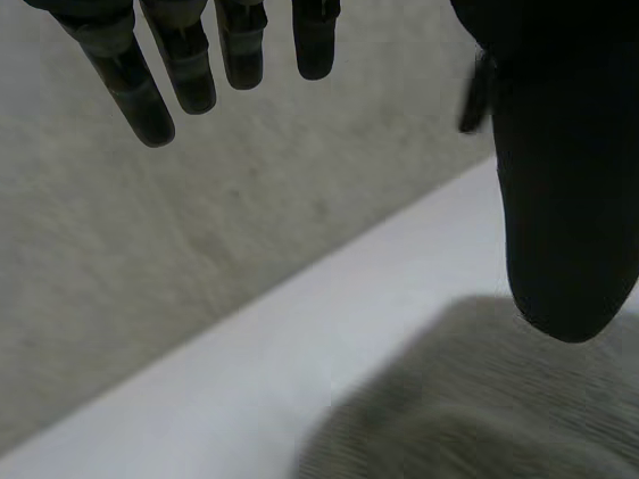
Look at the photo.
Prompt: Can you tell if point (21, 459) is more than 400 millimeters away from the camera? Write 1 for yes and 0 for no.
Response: 1

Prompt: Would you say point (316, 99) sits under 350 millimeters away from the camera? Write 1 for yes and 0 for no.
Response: 0

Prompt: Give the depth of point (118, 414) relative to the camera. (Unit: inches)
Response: around 19.6 inches

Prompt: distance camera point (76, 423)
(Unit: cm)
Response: around 52.2 centimeters

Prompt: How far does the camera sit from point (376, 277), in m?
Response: around 0.576 meters

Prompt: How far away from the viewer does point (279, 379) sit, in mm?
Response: around 440 millimeters

